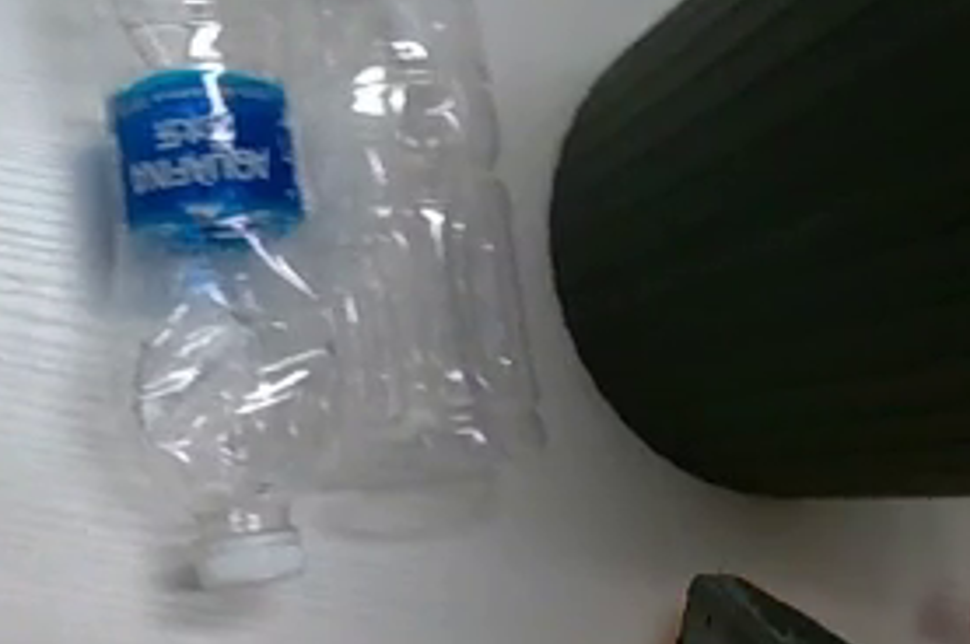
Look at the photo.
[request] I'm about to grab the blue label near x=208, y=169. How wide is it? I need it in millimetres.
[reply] My estimate is 49 millimetres.
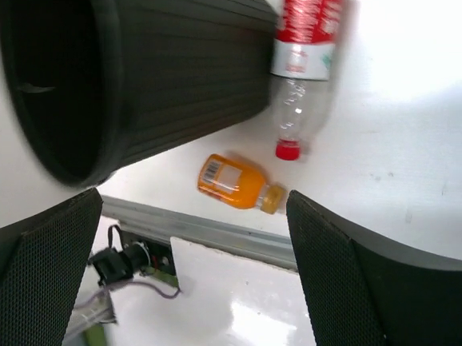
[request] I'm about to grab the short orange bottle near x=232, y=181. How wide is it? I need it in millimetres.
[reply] My estimate is 62 millimetres.
